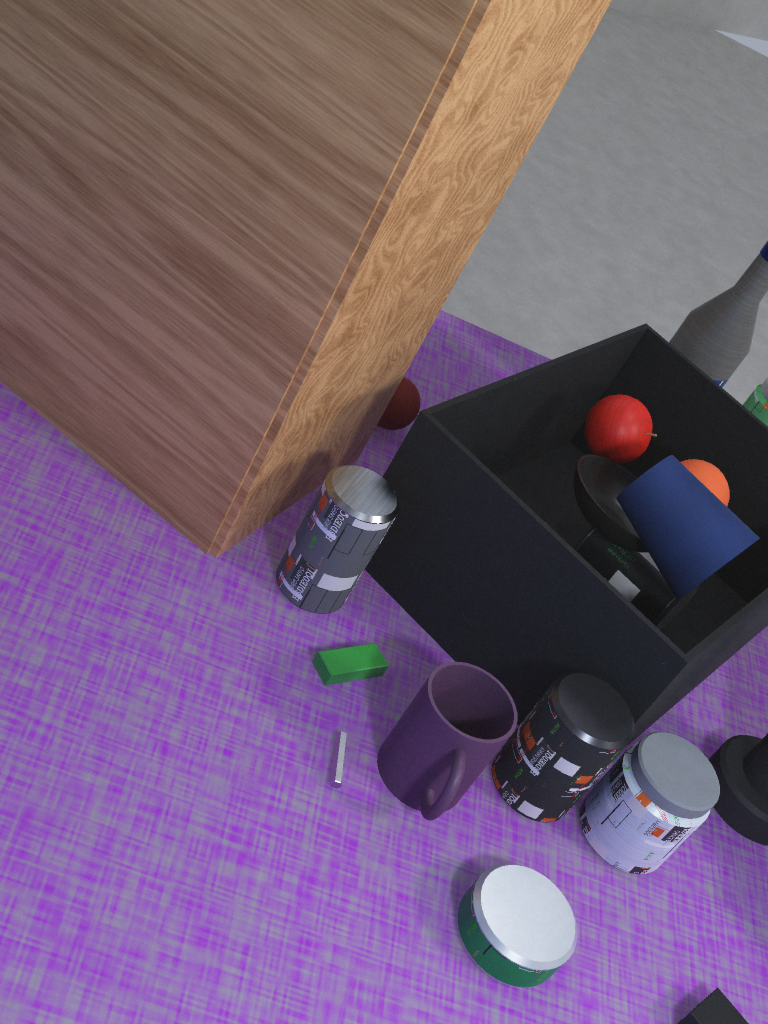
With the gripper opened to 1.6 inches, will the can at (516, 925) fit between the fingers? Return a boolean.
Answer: false
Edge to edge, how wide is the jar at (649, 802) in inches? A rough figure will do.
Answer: ~3 inches
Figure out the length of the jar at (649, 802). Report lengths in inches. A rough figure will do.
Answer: ~5 inches
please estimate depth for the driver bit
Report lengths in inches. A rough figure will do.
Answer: ~41 inches
